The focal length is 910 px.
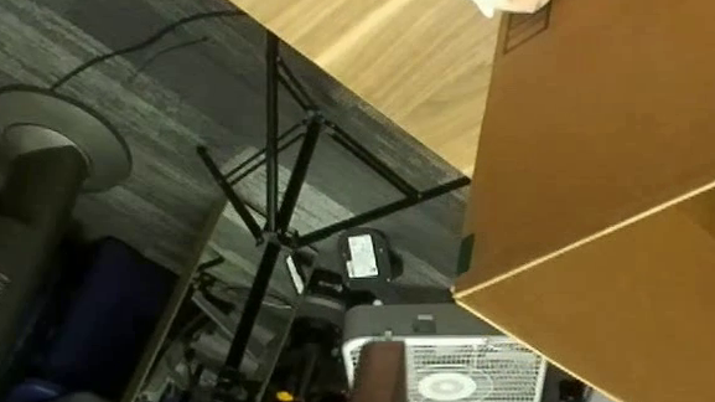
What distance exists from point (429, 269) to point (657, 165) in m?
1.881

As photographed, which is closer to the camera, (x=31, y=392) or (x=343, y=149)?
(x=343, y=149)

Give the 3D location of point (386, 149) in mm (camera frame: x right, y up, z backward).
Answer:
(64, 110, -1967)

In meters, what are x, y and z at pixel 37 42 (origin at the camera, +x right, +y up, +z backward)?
(-0.633, 0.315, -1.951)

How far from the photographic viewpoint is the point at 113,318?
226.8cm

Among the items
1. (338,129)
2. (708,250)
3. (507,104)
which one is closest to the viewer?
(507,104)

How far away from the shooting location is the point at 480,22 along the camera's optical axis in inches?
26.48

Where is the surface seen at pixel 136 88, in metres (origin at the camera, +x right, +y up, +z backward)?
(-0.452, 0.232, -1.994)

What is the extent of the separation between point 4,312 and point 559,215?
1716 millimetres

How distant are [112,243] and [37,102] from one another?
0.456 m

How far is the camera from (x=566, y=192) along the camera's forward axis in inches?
17.60

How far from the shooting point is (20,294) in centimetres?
198.1

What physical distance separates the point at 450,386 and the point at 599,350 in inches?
76.92

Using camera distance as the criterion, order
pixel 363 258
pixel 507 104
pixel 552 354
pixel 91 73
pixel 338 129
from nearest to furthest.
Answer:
pixel 552 354 < pixel 507 104 < pixel 338 129 < pixel 91 73 < pixel 363 258

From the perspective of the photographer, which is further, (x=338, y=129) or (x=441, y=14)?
(x=338, y=129)

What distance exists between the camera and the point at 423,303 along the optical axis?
7.626 feet

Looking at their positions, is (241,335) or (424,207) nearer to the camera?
(241,335)

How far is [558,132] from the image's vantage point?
0.484 metres

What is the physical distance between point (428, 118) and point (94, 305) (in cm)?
168.0

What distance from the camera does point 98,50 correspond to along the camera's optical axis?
75.79 inches

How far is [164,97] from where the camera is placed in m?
1.995

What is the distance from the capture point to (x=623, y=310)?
1.827 feet

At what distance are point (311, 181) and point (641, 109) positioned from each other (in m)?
1.630
